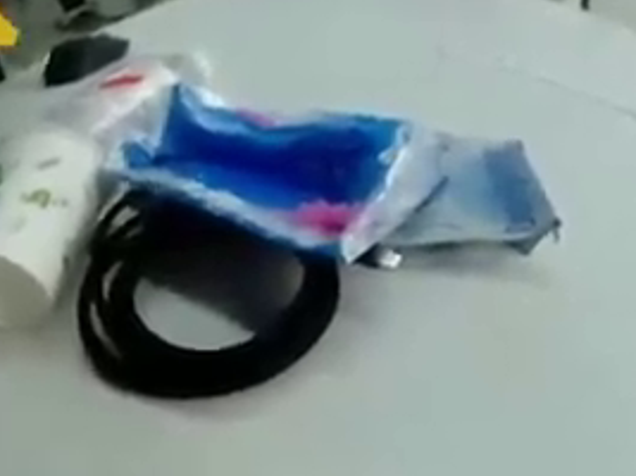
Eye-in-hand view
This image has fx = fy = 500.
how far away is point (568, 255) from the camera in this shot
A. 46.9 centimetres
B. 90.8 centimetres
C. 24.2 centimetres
C.
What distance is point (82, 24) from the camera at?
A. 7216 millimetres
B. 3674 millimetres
B.
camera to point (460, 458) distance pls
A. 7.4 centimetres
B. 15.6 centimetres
B.
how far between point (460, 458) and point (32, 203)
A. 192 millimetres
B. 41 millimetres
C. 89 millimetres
A.
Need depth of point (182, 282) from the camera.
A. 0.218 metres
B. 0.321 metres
A.
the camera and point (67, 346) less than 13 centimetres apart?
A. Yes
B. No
B.
